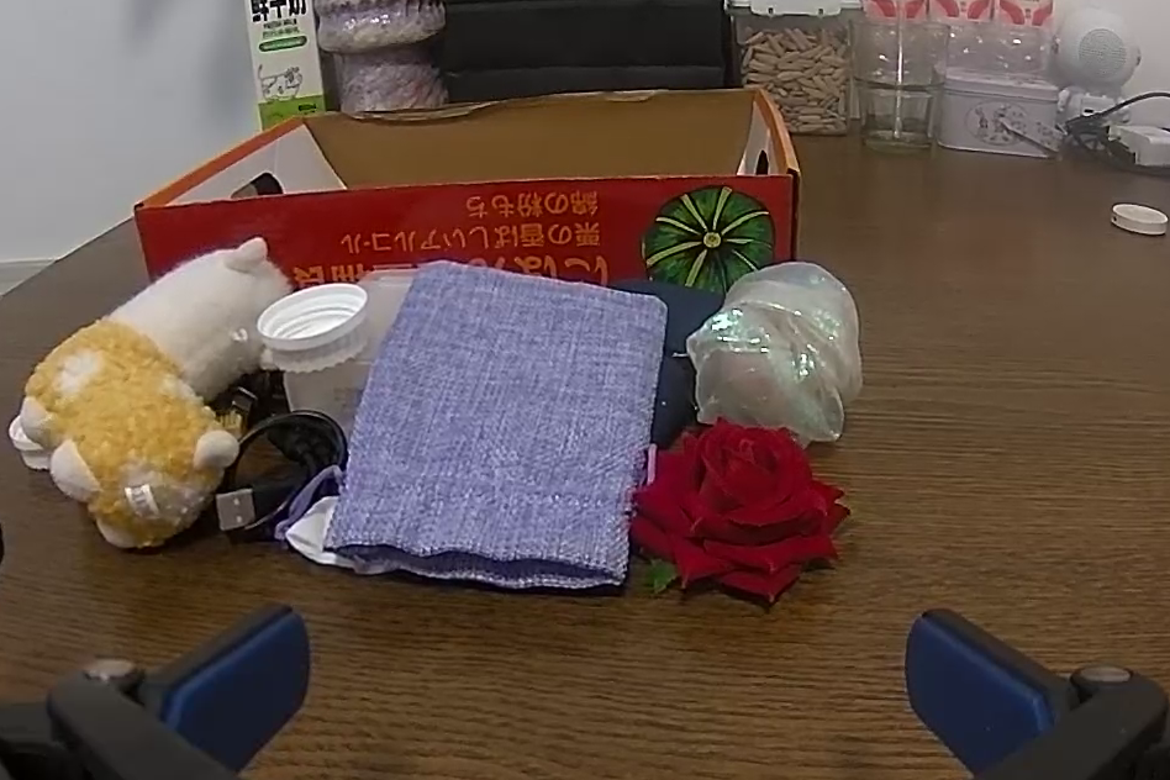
Q1. Is the red cardboard box seen at (x=605, y=188) found to the left or right of the yellow plush toy in this wrist-cam image?
A1. Right

Q2. Against the red cardboard box seen at (x=605, y=188), is the yellow plush toy down or up in the picture?
A2. Down

Q3. relative to the rose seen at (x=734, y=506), is the yellow plush toy left or right in the picture?
A3. Left

Q4. Seen from the camera, does the red cardboard box seen at (x=605, y=188) appear farther or closer than the yellow plush toy?
A4. Farther

Q5. Would the rose turn out too wide for fingers spreading to 2 cm? Reply YES or NO.
A5. YES

Q6. From what you can see on screen, is the red cardboard box seen at (x=605, y=188) up or down from the rose?
A6. Up

